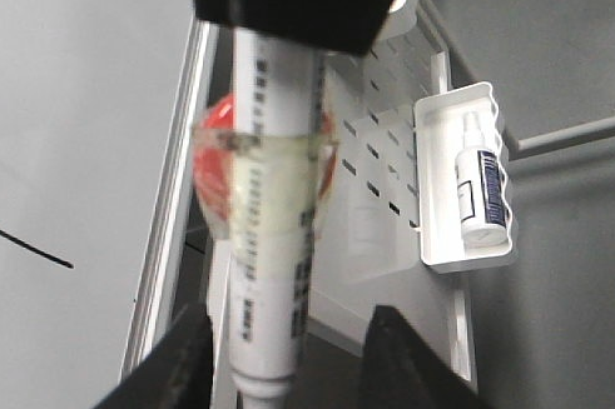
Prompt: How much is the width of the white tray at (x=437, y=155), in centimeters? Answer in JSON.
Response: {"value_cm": 8.8}

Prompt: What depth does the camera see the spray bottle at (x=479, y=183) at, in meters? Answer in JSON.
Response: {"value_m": 0.589}

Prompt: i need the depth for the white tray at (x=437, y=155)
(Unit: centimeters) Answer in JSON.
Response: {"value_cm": 64.8}

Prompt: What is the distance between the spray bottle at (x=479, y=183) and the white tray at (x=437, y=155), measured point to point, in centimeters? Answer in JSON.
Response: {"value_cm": 7.0}

